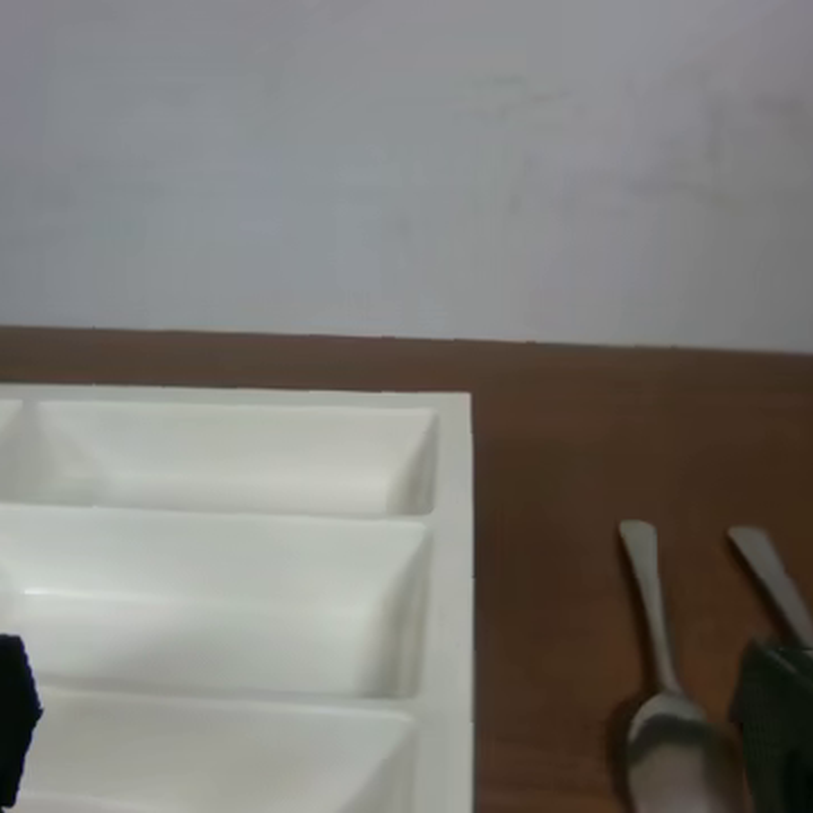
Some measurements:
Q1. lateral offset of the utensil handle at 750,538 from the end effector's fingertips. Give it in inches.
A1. 7.7in to the right

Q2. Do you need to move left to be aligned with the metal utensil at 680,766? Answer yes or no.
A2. No

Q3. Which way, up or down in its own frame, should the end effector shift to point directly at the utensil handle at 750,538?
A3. Down

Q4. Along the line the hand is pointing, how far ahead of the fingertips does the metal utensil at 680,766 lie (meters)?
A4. Approximately 0.115m

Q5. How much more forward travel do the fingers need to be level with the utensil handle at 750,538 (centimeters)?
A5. Approximately 25.0cm

